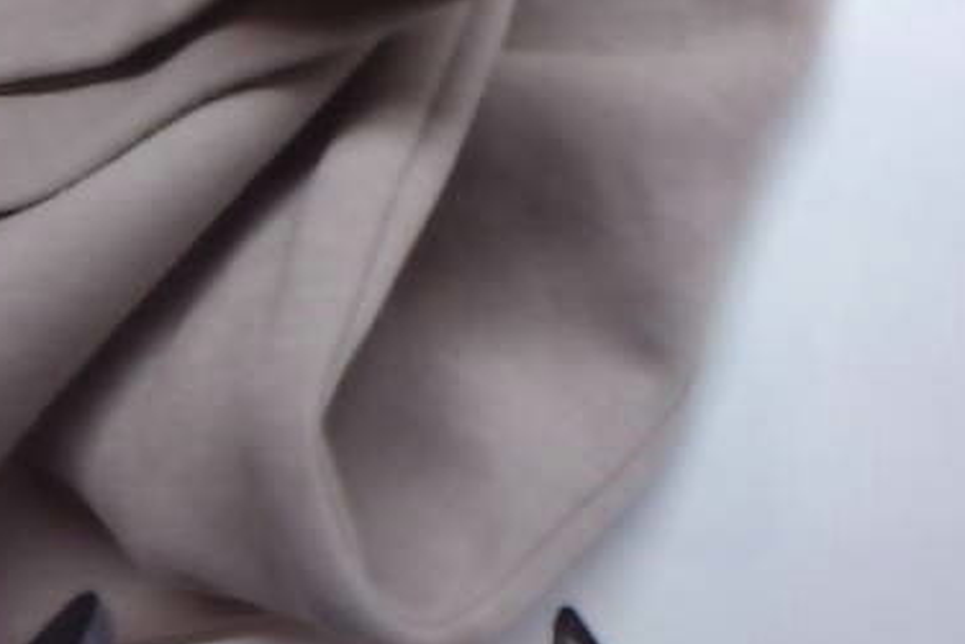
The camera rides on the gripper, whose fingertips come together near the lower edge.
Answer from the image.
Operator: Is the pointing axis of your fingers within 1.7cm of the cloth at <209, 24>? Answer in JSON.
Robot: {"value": false}
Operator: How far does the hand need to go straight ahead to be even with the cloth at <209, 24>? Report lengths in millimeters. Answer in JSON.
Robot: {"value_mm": 48}
